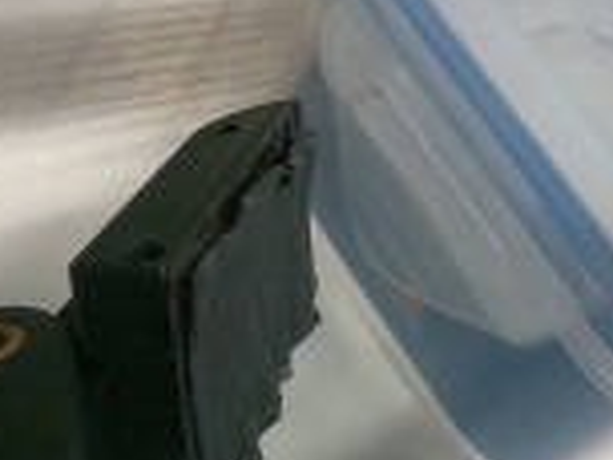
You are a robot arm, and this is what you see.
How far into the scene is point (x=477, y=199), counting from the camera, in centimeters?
11.3 cm
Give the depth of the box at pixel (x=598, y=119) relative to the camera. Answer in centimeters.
11.7 cm
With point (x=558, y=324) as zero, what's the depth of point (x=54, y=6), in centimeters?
5.0 cm
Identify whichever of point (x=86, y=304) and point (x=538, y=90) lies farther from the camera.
point (x=538, y=90)
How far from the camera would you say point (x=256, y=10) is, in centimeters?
17.6 cm
